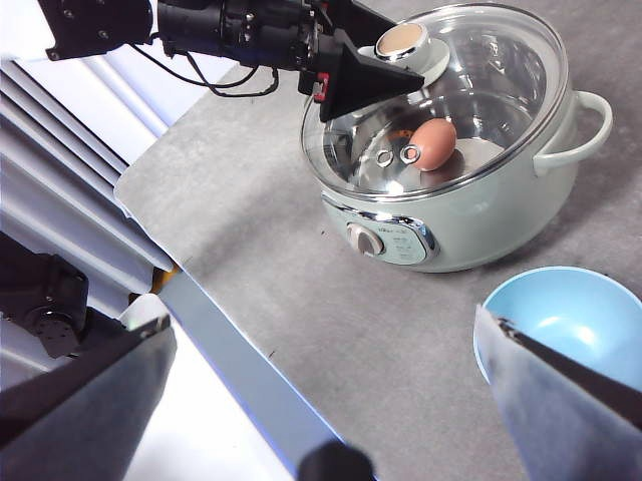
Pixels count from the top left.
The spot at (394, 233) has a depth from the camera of 15.0 in.
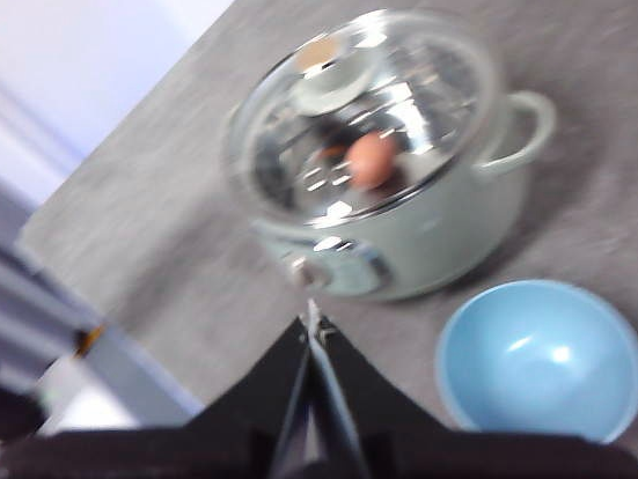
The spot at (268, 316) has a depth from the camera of 20.5 in.
